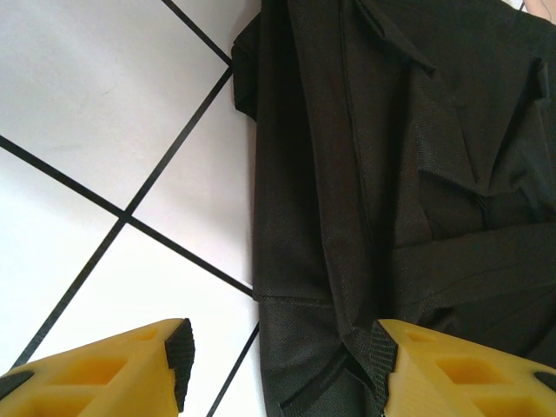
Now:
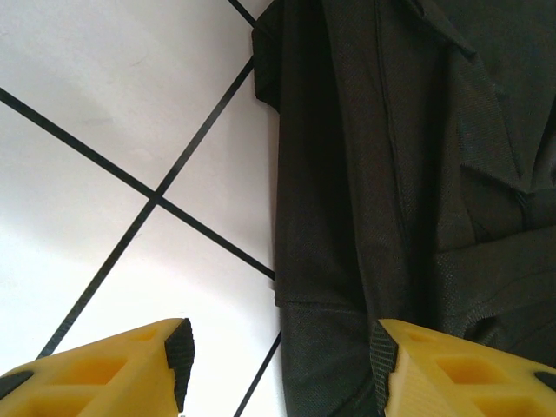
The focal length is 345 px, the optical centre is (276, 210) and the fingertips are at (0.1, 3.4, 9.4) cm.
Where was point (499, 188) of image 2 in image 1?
[458, 191]
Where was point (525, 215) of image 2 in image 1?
[485, 216]
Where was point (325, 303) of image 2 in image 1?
[299, 297]
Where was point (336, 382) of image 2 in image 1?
[309, 371]
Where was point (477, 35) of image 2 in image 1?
[437, 53]
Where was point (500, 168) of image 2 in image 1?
[458, 173]
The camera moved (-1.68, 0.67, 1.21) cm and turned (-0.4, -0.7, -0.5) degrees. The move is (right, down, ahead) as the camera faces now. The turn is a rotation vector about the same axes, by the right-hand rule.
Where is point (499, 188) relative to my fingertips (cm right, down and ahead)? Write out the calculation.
Match in image 1: (458, 191)
Lens distortion: small
Without the rotation = (458, 191) rotated by (0.4, 0.7, 0.5) degrees = (464, 190)
Disparity in x = 464 - 499 = -35 px
Pixels from centre = 464 - 276 = 188 px
Depth = (focal length · move right - pixels from centre · move ahead) / disparity = (345 · (-1.68) - 188 · 1.21) / (-35) = (-579.6 - 227.48) / (-35) = -807.08 / (-35) = 23.1 cm
Right of the camera ≈ 15.2 cm
Down from the camera ≈ -1.5 cm
From the fingertips = (right, down, depth) - fingertips = (15.2, -1.5, 23.1) - (0.1, 3.4, 9.4) = (15.1, -4.9, 13.7) cm
Would the fingertips close on that exact spot? no
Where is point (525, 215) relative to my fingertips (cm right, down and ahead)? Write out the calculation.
Match in image 1: (485, 216)
Lens distortion: small
Without the rotation = (485, 216) rotated by (0.4, 0.7, 0.5) degrees = (491, 215)
Disparity in x = 491 - 525 = -34 px
Pixels from centre = 491 - 276 = 215 px
Depth = (focal length · move right - pixels from centre · move ahead) / disparity = (345 · (-1.68) - 215 · 1.21) / (-34) = (-579.6 - 260.15) / (-34) = -839.75 / (-34) = 24.7 cm
Right of the camera ≈ 18.1 cm
Down from the camera ≈ 0.4 cm
From the fingertips = (right, down, depth) - fingertips = (18.1, 0.4, 24.7) - (0.1, 3.4, 9.4) = (18.0, -3.0, 15.3) cm
Would the fingertips close on that exact spot? no
